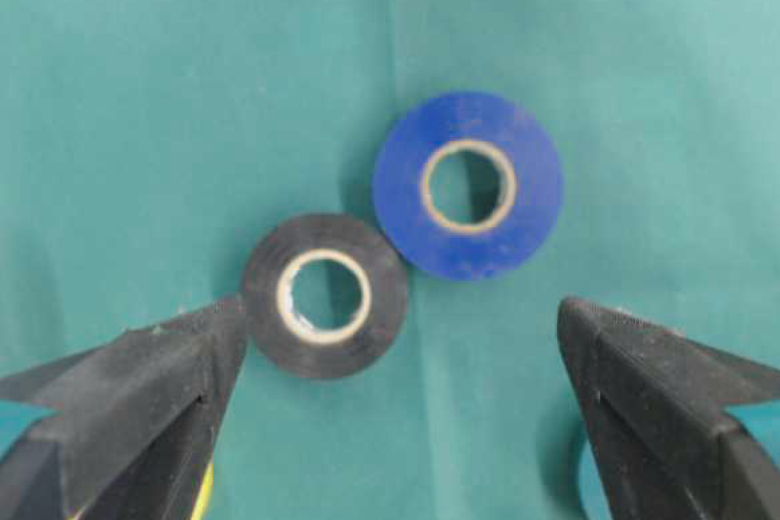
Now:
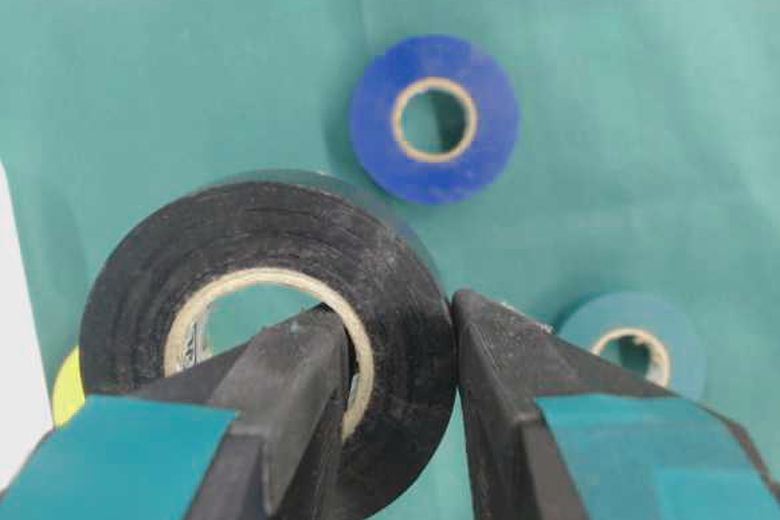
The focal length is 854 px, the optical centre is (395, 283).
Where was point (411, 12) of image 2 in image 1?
[447, 64]
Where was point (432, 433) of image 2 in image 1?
moved
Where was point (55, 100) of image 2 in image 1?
[40, 135]
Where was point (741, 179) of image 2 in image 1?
out of view
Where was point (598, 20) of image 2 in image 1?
[653, 86]
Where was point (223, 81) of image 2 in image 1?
[232, 126]
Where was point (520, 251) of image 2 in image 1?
[552, 336]
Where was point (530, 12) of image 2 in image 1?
[580, 72]
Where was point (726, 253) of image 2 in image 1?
[778, 350]
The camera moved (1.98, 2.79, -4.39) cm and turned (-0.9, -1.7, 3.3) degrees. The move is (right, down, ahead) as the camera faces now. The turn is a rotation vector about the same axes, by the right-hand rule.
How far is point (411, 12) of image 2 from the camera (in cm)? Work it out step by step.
Match in image 1: (447, 64)
Lens distortion: small
Corrected for the turn = (447, 64) rotated by (0.9, 1.7, -3.3) degrees = (460, 46)
Disparity in x = 460 − 411 = 49 px
Pixels from centre = 460 − 395 = 65 px
Depth = (focal length × move right − pixels from centre × move ahead) ÷ disparity = (854 × 1.98 − 65 × (-4.39)) ÷ 49 = (1690.92 − (-285.35)) ÷ 49 = 1976.27 ÷ 49 = 40.3 cm
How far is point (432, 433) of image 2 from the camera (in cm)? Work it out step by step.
Match in image 1: it moved, so can't triangulate
Depth by eye ≈ 13.6 cm
